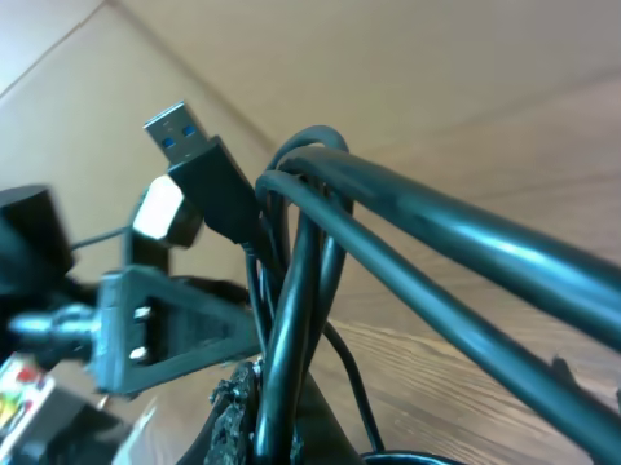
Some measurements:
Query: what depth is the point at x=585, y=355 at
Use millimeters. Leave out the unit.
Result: 346
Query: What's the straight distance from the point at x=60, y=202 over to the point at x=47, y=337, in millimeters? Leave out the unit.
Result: 733
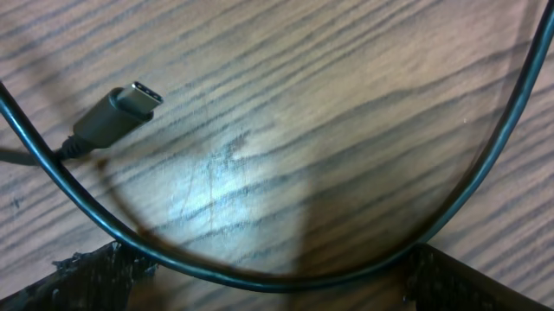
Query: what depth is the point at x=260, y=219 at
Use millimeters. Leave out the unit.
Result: 102
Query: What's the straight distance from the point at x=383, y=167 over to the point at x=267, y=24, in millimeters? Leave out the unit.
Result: 73
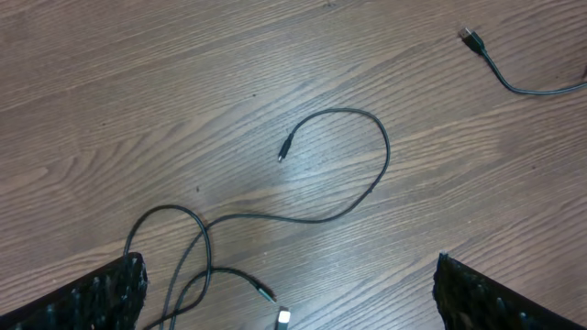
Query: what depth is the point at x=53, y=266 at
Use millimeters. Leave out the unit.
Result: 382
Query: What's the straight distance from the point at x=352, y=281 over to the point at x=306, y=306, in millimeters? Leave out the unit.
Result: 70
